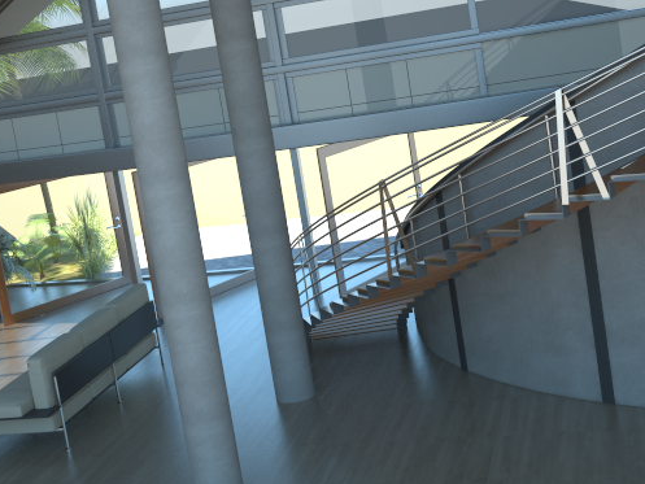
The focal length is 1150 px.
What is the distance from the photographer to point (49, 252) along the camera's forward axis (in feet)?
54.3

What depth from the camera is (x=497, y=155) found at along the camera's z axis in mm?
10015

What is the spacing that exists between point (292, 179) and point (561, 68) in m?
13.0

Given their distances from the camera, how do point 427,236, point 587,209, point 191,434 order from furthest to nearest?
point 427,236 → point 587,209 → point 191,434

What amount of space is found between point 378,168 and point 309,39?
6.50 ft

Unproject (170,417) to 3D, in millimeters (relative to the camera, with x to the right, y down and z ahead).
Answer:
(-1466, 1683, 11146)

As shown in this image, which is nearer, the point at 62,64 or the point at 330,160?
the point at 330,160

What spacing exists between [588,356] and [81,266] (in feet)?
30.2

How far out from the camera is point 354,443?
32.1 ft

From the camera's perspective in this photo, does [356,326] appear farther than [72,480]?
Yes

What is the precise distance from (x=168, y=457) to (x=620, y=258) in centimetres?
418

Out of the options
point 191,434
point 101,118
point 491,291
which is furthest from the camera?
point 101,118

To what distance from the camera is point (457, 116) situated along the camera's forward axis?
45.5 feet

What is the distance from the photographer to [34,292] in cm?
1639

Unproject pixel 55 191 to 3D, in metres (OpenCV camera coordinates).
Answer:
(-3.90, -0.73, 16.59)

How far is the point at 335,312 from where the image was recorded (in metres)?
10.5

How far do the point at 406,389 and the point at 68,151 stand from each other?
6.86m

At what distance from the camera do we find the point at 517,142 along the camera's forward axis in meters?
9.80

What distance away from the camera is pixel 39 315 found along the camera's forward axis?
645 inches

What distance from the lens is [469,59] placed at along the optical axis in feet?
45.9

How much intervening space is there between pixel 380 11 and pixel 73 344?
5775 mm

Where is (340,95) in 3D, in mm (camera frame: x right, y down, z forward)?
(226, -1837, 14365)

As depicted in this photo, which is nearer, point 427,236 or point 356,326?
point 427,236
